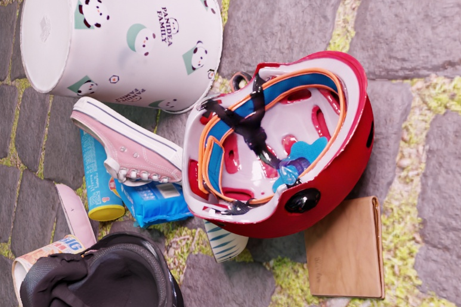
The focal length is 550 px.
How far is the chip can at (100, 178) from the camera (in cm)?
109.1
